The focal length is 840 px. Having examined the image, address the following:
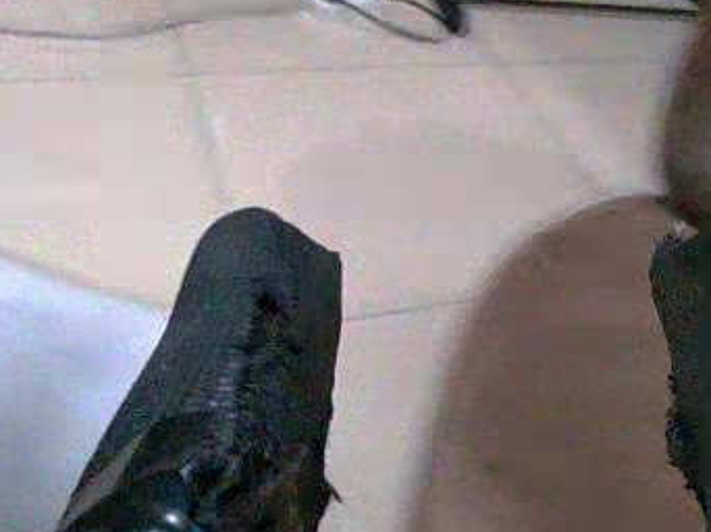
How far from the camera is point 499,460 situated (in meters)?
0.429

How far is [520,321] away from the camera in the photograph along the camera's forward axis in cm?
50.3

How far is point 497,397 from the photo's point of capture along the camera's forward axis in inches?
18.08

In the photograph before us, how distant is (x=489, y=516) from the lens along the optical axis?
16.07 inches

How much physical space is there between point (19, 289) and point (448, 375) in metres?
0.492

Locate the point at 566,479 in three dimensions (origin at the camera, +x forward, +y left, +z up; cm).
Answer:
(41.2, -10.3, -10.3)

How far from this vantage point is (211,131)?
1227 mm

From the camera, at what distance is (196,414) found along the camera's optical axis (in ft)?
0.210

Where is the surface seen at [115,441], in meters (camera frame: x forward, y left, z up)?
(0.065, 0.017, -0.013)

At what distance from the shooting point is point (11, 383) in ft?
2.435

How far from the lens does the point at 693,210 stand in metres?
0.577

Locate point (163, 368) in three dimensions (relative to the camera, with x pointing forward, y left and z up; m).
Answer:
(0.070, 0.015, -0.008)

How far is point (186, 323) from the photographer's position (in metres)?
0.074

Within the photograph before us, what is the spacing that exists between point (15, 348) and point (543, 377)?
0.496 meters

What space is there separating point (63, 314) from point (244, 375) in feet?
2.553

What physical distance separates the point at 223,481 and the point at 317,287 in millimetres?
31

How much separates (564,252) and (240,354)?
1.671ft
